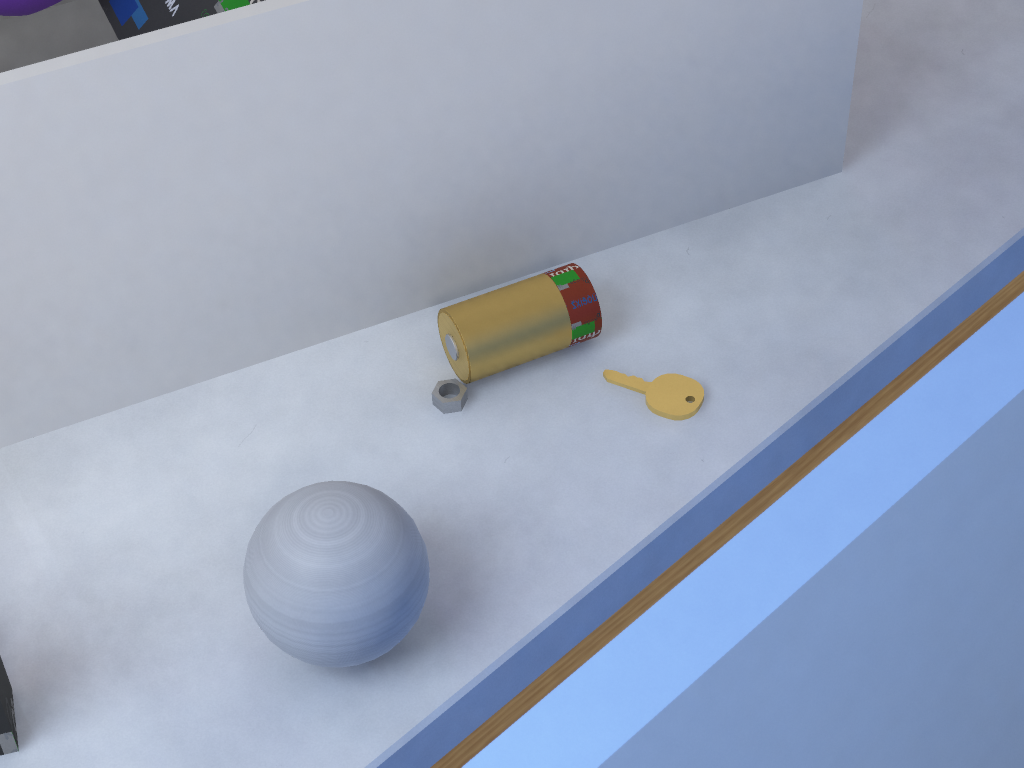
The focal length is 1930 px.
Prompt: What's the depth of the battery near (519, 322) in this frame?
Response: 790 mm.

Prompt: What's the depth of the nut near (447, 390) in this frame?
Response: 800 mm.

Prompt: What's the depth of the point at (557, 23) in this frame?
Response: 765 mm.

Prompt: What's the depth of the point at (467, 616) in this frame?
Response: 721 mm.

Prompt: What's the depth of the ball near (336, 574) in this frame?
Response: 661 mm.

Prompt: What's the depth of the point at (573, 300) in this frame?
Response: 797 mm.

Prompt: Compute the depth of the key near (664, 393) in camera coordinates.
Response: 795 mm.

